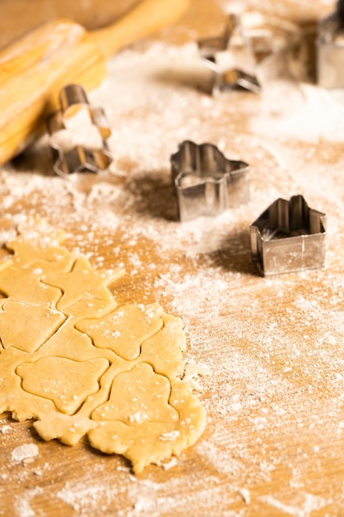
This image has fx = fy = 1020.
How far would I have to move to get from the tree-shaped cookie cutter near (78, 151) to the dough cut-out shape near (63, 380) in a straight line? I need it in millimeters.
about 212 millimetres
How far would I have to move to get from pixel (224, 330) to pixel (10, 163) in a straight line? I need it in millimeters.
about 231 millimetres
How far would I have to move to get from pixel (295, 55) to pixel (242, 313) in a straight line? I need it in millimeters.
about 297 millimetres
